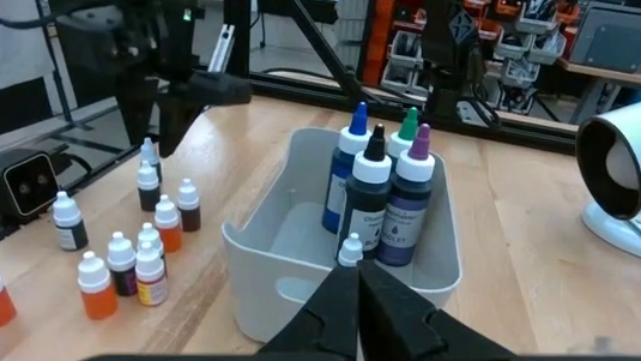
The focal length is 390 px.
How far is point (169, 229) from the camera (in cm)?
30.8
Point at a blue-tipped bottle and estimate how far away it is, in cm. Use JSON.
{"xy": [355, 133], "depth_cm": 31.6}
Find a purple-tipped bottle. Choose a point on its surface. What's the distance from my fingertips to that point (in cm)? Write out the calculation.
Where the fingertips would meet: at (356, 274), depth ≈ 10.9 cm
Purple-tipped bottle: at (405, 208), depth ≈ 29.8 cm
Forward = object depth - fingertip depth = 29.8 - 10.9 = 18.9 cm
Right of the fingertips ≈ 5.6 cm
Down from the fingertips ≈ -1.8 cm
Distance = sqrt(forward^2 + right^2 + down^2) = sqrt(18.9^2 + 5.6^2 + (-1.8)^2) = 19.8 cm
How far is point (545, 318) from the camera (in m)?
0.303
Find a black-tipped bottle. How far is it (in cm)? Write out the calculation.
Position in the image: (368, 186)
Edge pixels: (345, 188), (387, 194)
Apparent size = sqrt((387 - 345)^2 + (194 - 188)^2) = 42 px
Physical size ≈ 3.1 cm
Distance from the camera = focal length * physical size / apparent size = 390 * 3.1 / 42 = 28.8 cm
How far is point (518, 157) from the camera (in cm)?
58.3
